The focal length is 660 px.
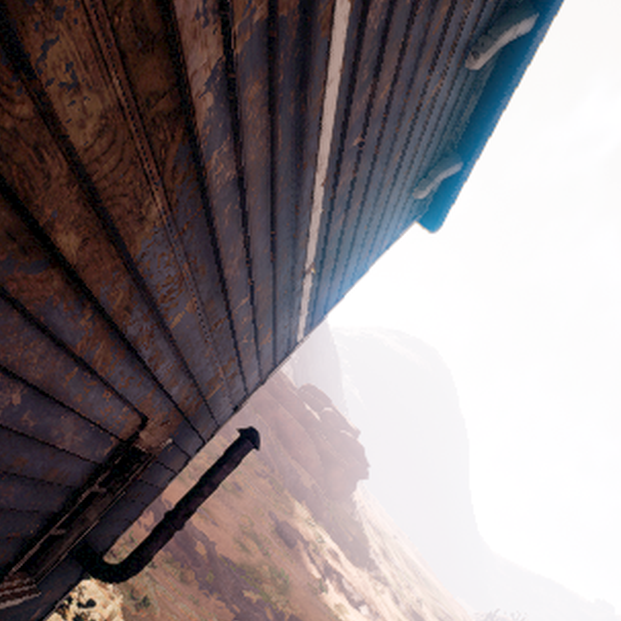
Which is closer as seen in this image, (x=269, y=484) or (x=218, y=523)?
(x=218, y=523)

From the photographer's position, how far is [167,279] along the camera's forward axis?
3.02 meters

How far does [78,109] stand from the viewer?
1790mm

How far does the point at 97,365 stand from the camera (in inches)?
118

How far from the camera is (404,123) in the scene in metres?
4.63

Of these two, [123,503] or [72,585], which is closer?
[123,503]

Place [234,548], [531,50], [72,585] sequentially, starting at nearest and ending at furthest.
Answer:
1. [531,50]
2. [72,585]
3. [234,548]

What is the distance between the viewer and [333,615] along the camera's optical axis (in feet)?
83.7

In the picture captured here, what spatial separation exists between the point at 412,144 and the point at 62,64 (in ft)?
12.7

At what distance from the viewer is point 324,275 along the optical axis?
19.0 ft

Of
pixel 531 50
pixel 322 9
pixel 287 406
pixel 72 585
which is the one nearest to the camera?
pixel 322 9

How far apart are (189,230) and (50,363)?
2.77 ft

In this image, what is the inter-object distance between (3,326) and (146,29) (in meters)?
1.05

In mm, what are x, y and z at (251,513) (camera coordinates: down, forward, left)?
(9633, 29862, 2894)

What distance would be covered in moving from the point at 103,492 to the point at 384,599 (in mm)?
41513

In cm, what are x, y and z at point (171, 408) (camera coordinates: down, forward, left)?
(73, 466, 104)

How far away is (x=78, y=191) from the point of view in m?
2.05

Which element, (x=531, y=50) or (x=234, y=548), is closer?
(x=531, y=50)

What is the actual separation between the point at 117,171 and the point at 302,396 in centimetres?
5554

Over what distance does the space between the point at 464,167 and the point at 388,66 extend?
121 inches

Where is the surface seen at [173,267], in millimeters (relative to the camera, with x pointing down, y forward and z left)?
(-186, 2992, 643)

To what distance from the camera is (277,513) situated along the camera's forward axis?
3262 centimetres

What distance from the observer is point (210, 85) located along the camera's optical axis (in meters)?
2.30
